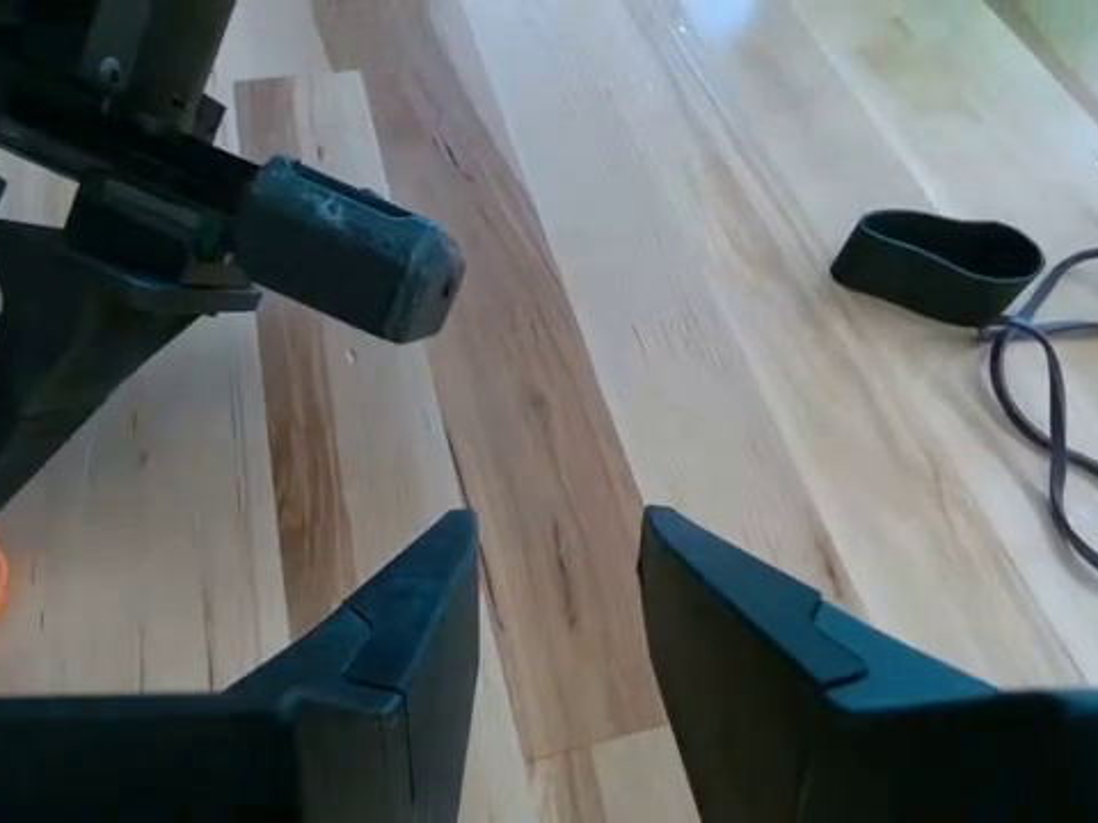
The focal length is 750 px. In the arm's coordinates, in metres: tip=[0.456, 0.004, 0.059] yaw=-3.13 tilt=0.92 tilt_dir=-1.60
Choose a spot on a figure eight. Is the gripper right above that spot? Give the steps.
Figure eight: pixel (1057, 430)
Going straight down, the gripper lands at: (532, 654)
Offset right in the image ≈ 0.146 m
Offset up in the image ≈ 0.062 m
Image right, in the arm's axes = (cos(yaw), sin(yaw)) = (cos(-3.13), sin(-3.13)) = (-1.000, -0.012)
Image up, in the arm's axes = (-sin(yaw), cos(yaw)) = (0.012, -1.000)
Move = offset right × image right + offset up × image up = 0.146 × (-1.000, -0.012) + 0.062 × (0.012, -1.000) = (-0.145, -0.064) m
Target = tip + move = (0.456, 0.004) + (-0.145, -0.064) = (0.311, -0.060) m
Length of the move = √((-0.145)² + (-0.064)²) = 0.158 m
Lined up (within 0.02 m)? 0.158 ≥ 0.02, so no
